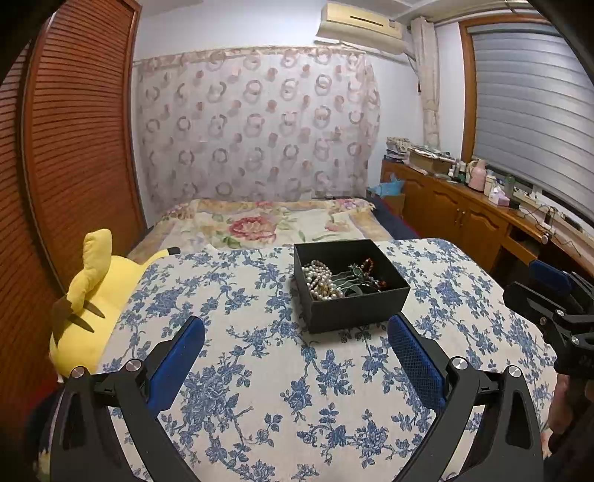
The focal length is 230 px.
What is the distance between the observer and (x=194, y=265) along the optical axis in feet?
1.275

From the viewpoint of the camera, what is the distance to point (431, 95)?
4.964 feet

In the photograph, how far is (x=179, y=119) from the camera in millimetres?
1597

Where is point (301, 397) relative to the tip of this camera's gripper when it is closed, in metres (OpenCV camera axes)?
(0.005, 0.111, 0.065)

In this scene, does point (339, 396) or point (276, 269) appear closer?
point (339, 396)

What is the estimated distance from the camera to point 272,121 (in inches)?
71.05

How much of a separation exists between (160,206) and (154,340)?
2.162m

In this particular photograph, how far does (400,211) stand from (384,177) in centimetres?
48.3

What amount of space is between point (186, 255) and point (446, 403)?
0.455 m

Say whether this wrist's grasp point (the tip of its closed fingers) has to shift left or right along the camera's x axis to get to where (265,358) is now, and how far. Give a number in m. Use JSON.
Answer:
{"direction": "left", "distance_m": 0.035}

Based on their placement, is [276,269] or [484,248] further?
[484,248]

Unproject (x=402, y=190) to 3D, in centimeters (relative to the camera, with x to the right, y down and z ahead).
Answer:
(97.4, -57.3, 188.7)

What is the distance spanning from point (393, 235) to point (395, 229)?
0.080 m

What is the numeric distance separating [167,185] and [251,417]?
2.230m

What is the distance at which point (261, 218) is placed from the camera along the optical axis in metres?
1.278

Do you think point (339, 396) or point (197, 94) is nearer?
point (339, 396)

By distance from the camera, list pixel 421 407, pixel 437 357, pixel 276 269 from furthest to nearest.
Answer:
1. pixel 276 269
2. pixel 421 407
3. pixel 437 357

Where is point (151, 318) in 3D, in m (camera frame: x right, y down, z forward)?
(-0.208, 0.095, 0.271)

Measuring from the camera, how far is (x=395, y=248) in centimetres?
45.3

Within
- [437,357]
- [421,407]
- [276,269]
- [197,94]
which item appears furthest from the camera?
[197,94]

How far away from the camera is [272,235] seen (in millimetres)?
1106

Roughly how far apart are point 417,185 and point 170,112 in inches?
89.27

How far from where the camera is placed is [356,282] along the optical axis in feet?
1.065

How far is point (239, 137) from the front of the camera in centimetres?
182.3

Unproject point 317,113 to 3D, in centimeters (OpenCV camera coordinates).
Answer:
(19.7, -128.3, 182.2)

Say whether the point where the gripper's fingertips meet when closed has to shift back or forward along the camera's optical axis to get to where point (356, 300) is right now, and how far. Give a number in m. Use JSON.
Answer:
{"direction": "forward", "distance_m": 0.117}

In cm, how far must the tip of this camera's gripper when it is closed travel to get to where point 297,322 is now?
16.4
